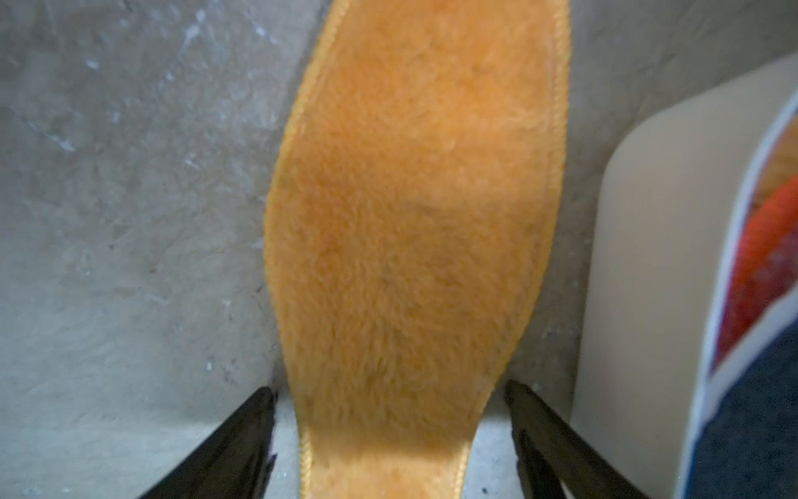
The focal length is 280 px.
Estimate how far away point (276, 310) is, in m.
0.08
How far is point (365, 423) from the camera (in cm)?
8.9
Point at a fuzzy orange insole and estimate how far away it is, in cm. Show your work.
Pixel: (410, 217)
Edges: (265, 244), (549, 253)
Size in pixels = sqrt((549 - 265)^2 + (253 - 244)^2) = 284 px
Actual size: about 8.2 cm
Distance from the camera = focal length * actual size / size in pixels = 280 * 8.2 / 284 = 8.1 cm
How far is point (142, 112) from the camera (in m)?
0.08
